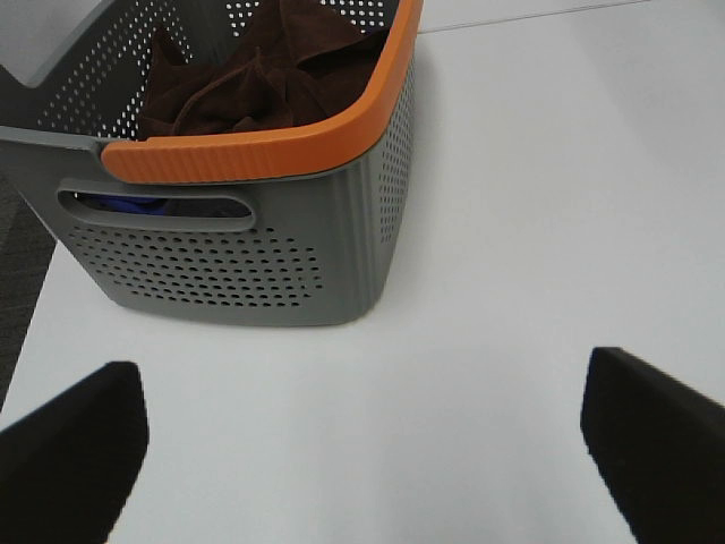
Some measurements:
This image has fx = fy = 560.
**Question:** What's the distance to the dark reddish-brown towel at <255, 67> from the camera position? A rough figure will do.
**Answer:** 43 centimeters.

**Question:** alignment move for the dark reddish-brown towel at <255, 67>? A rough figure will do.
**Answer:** Left 8 centimeters; up 5 centimeters.

